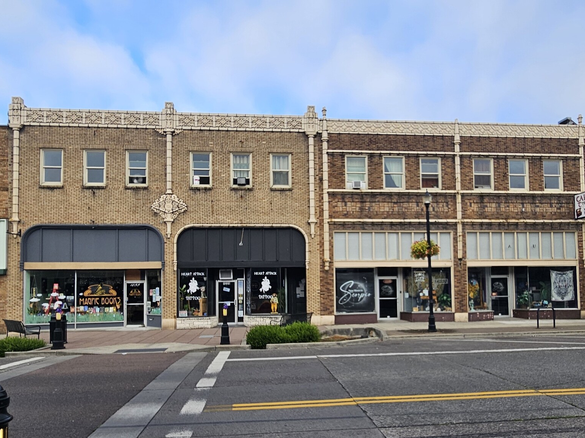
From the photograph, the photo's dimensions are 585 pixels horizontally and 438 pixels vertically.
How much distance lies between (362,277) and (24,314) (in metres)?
14.1

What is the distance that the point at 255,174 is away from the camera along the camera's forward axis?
25.7 meters

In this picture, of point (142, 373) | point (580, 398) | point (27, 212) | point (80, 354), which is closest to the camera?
point (580, 398)

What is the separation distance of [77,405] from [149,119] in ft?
57.8

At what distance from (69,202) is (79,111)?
3886 mm

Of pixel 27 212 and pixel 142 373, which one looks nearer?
pixel 142 373

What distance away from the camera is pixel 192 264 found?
81.9ft

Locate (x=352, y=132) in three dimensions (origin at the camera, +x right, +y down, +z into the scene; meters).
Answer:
(2.64, -3.83, 26.02)

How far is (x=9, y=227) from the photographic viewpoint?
24.2 m

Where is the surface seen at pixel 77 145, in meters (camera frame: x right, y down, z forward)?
(-8.95, -3.08, 24.87)

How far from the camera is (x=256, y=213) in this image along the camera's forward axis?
25.5 meters

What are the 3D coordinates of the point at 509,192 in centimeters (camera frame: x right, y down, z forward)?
(989, -122, 2665)

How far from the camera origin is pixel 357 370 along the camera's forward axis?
40.2 ft

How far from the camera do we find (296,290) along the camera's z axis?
85.5 ft

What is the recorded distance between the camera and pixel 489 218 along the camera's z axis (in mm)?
26506

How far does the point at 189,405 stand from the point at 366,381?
3.50 m

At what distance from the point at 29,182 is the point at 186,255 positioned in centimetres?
703

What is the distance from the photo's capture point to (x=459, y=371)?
1184cm

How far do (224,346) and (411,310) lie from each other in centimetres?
1109

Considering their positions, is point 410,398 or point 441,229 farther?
point 441,229

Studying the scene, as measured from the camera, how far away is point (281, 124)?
85.2 feet

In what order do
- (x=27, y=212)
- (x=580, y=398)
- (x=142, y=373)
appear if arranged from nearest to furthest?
(x=580, y=398), (x=142, y=373), (x=27, y=212)

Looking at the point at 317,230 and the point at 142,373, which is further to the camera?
the point at 317,230
